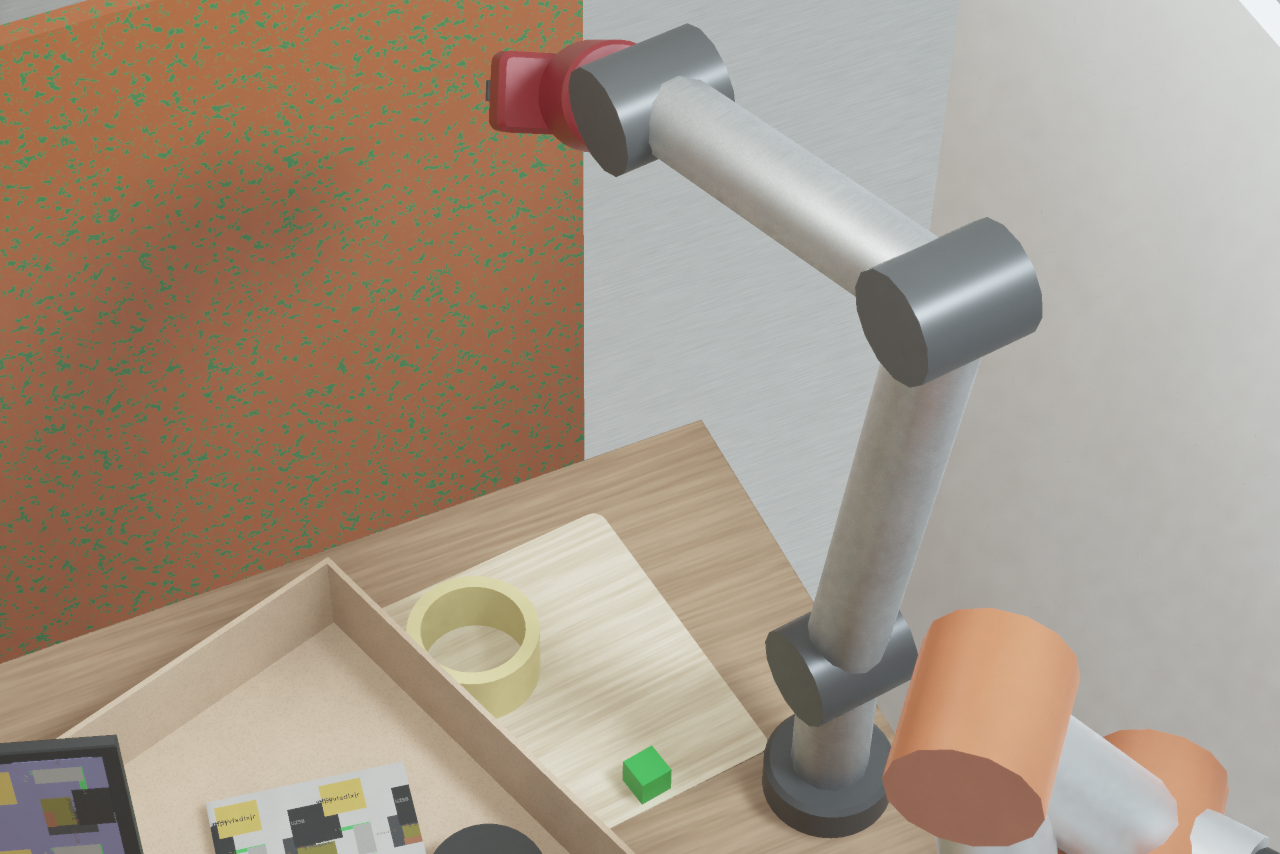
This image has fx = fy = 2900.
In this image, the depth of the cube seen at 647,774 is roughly 2.0 m.
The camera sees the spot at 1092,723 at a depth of 2.3 m.
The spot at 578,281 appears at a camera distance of 2.5 m.
